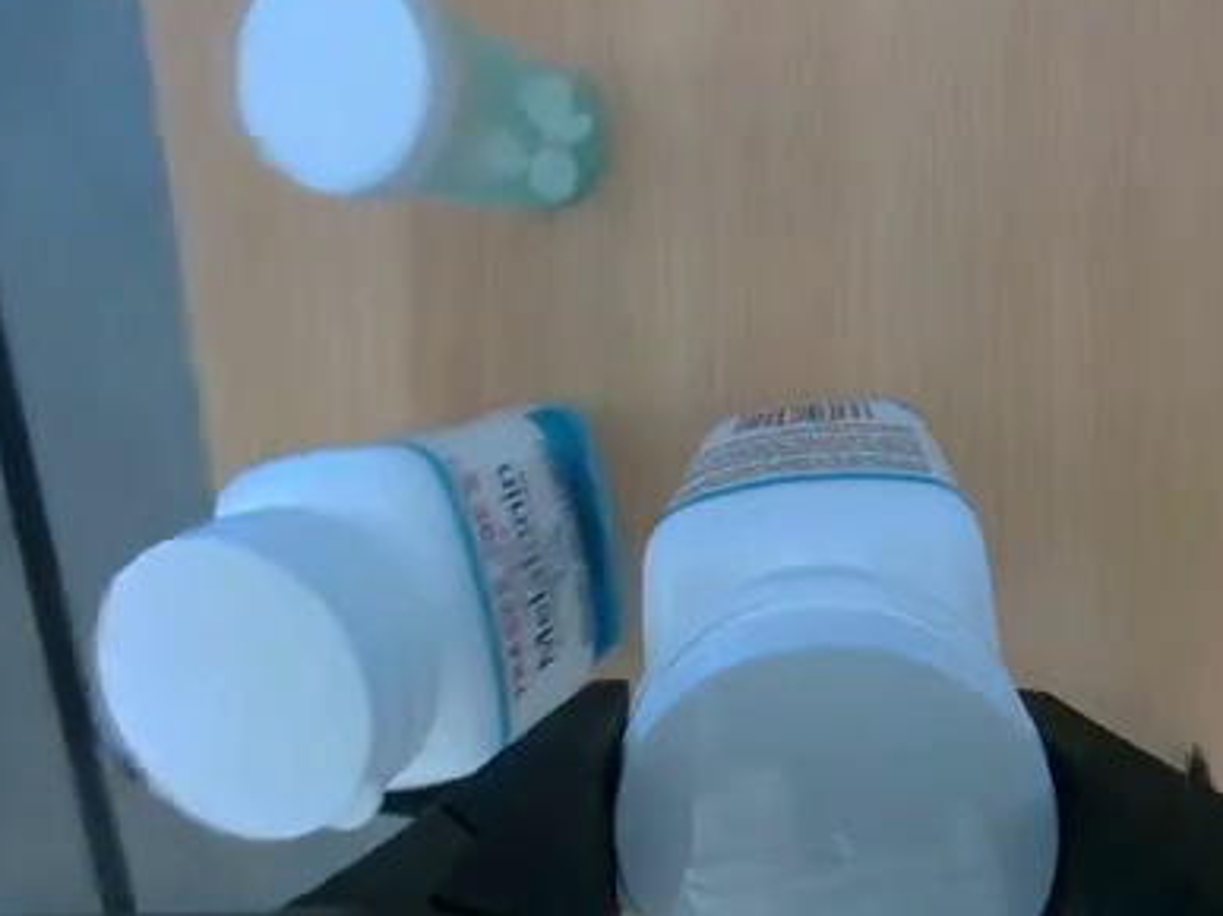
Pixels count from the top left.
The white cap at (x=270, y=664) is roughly 3.9cm across.
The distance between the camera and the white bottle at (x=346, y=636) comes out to 11.4cm.
